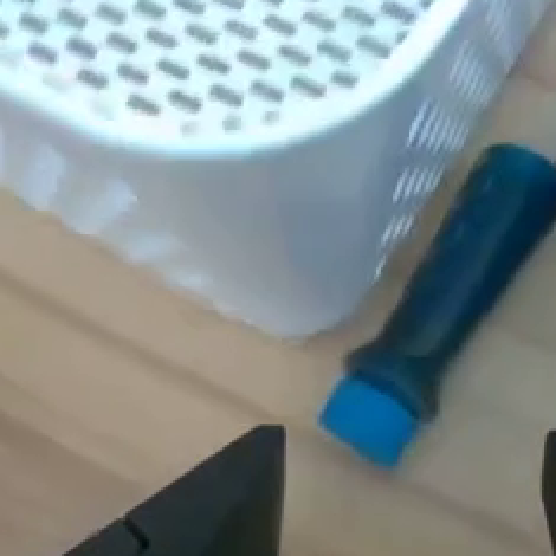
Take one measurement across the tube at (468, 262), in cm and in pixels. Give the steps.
True size ≈ 6.9 cm
Edges: (353, 445), (538, 154)
Size in the image = √((538 − 353)² + (445 − 154)²) = 345 px
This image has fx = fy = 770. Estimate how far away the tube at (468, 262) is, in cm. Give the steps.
Depth = focal length × true size / size in the image = 770 × 6.9 / 345 = 15.4 cm
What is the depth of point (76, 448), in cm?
14.8
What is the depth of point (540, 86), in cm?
17.1
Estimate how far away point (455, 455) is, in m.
0.145
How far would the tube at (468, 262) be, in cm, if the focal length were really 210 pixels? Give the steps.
Depth = focal length × true size / size in the image = 210 × 6.9 / 345 = 4.2 cm
